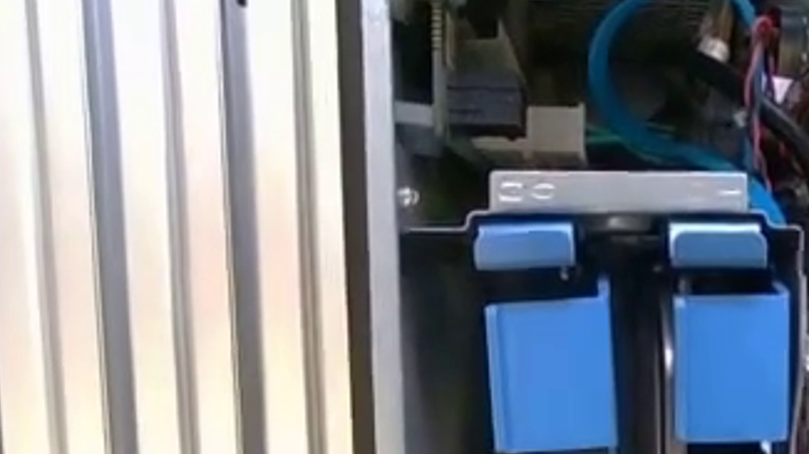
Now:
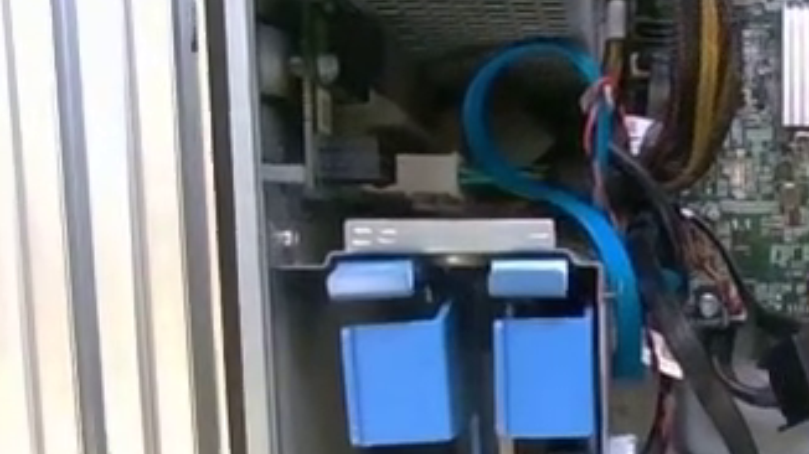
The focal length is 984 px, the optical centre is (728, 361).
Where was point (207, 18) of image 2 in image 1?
out of view
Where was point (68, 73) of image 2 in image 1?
[97, 26]
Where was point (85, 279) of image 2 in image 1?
[115, 262]
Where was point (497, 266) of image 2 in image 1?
[677, 230]
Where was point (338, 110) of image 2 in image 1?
[462, 45]
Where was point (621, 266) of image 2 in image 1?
hidden
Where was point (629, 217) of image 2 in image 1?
[774, 184]
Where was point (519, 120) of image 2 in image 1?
[642, 73]
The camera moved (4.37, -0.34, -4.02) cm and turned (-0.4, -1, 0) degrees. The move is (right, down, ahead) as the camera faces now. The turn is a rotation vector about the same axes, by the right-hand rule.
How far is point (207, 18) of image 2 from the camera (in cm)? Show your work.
Match in image 1: out of view, so can't triangulate
Estimated depth ≈ 18.7 cm
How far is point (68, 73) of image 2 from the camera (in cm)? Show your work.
Match in image 1: (97, 26)
Lens distortion: too large to triangulate
Estimated depth ≈ 34.0 cm
